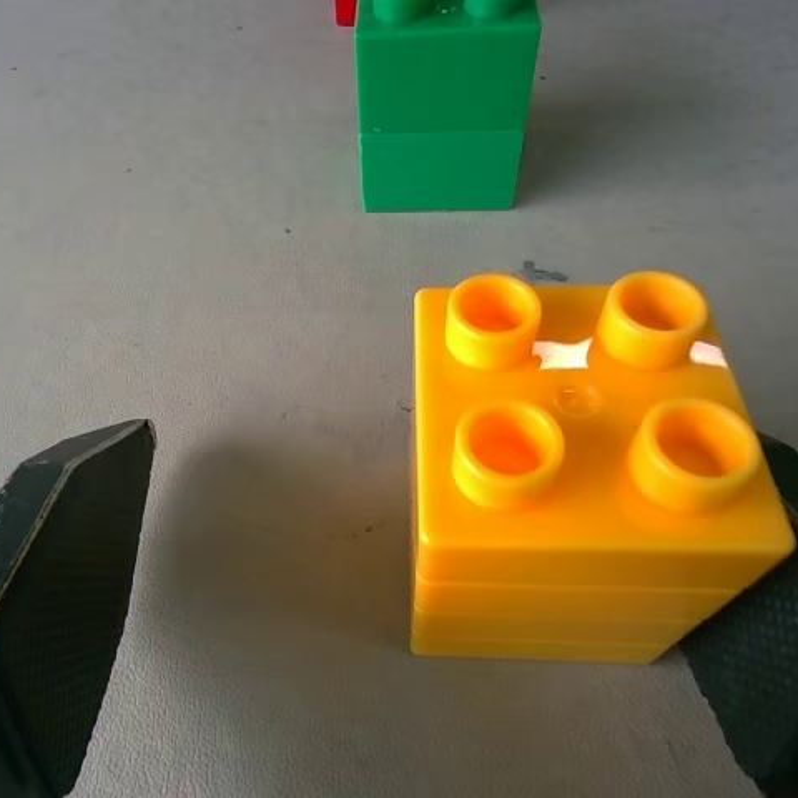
Q: Edge to edge, how wide is the yellow studded plastic cube located at (591, 469), in cm? A rough figure will do.
A: 3 centimeters
